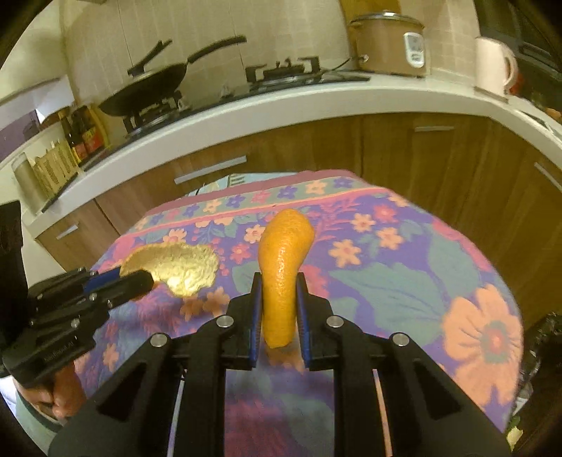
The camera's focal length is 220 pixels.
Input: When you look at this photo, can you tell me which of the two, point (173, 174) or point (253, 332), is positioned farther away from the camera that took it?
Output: Point (173, 174)
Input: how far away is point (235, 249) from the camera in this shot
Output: 237mm
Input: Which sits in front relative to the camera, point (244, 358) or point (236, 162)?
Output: Point (244, 358)
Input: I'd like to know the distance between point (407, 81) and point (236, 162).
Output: 487mm
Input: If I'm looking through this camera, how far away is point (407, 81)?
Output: 393mm
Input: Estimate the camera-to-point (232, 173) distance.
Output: 390mm
